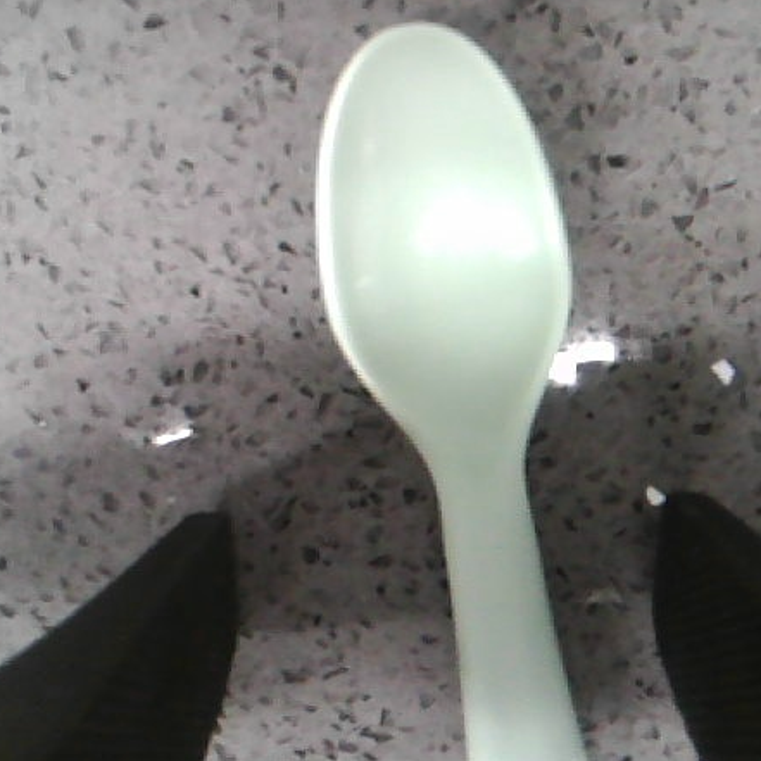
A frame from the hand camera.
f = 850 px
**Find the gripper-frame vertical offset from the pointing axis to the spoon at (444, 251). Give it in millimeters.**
42mm up

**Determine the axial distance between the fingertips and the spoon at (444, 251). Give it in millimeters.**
10mm

